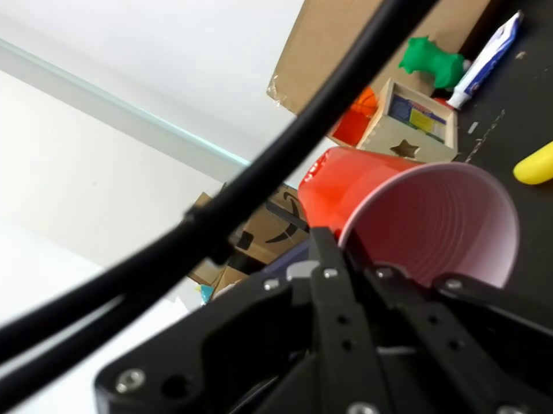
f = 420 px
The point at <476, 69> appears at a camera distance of 0.74 m.
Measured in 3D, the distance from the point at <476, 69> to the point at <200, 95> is 1.10 m.
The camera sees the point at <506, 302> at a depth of 0.11 m.
